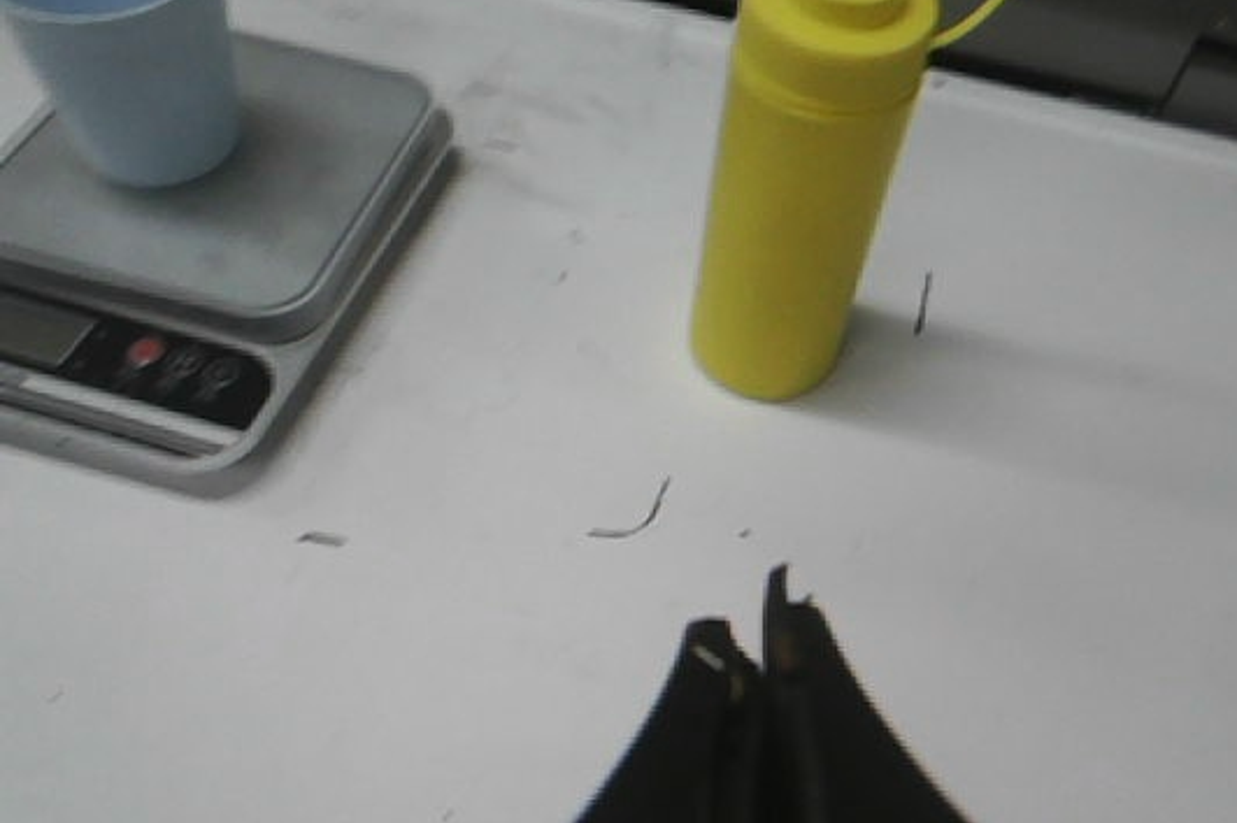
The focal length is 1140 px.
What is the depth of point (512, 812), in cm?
35.0
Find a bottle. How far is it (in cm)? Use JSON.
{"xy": [828, 56], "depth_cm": 33.2}
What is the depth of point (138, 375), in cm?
40.7
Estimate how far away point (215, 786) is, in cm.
34.4
